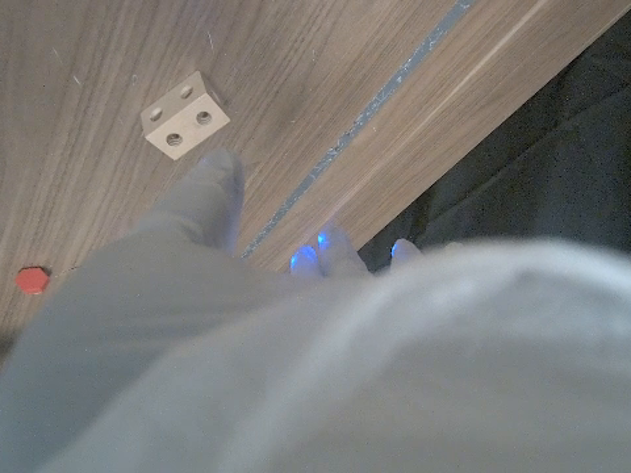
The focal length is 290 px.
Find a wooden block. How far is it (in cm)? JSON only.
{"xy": [184, 117], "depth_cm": 23.2}
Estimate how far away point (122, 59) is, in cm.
21.0
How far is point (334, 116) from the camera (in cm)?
33.6
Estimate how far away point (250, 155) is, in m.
0.325
